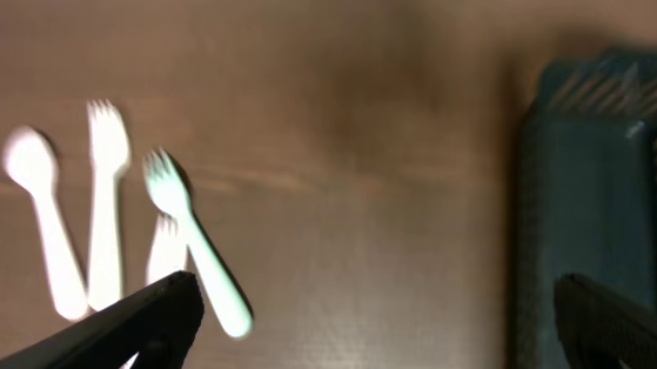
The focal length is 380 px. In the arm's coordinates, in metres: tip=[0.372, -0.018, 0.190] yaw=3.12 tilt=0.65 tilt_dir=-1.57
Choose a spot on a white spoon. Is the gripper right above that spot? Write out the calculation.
White spoon: at (35, 198)
Going straight down, the gripper lands at: (375, 254)
Gap right in the picture ~ -0.280 m
Gap up in the picture ~ 0.040 m
Picture right, in the arm's axes = (cos(yaw), sin(yaw)) = (cos(3.12), sin(3.12)) = (-1.000, 0.022)
Picture up, in the arm's axes = (-sin(yaw), cos(yaw)) = (-0.022, -1.000)
Move = gap right * picture right + gap up * picture up = -0.280 * (-1.000, 0.022) + 0.040 * (-0.022, -1.000) = (0.279, -0.046) m
Target = tip + move = (0.372, -0.018) + (0.279, -0.046) = (0.651, -0.064) m
Distance to move = sqrt(0.279**2 + (-0.046)**2) = 0.283 m
Lined up (within 0.02 m)? 0.283 >= 0.02, so no
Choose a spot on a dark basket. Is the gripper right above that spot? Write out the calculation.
Dark basket: at (535, 216)
Going straight down, the gripper lands at: (375, 254)
Gap right in the picture ~ 0.114 m
Gap up in the picture ~ 0.028 m
Picture right, in the arm's axes = (cos(yaw), sin(yaw)) = (cos(3.12), sin(3.12)) = (-1.000, 0.022)
Picture up, in the arm's axes = (-sin(yaw), cos(yaw)) = (-0.022, -1.000)
Move = gap right * picture right + gap up * picture up = 0.114 * (-1.000, 0.022) + 0.028 * (-0.022, -1.000) = (-0.115, -0.025) m
Target = tip + move = (0.372, -0.018) + (-0.115, -0.025) = (0.257, -0.043) m
Distance to move = sqrt((-0.115)**2 + (-0.025)**2) = 0.118 m
Lined up (within 0.02 m)? 0.118 >= 0.02, so no
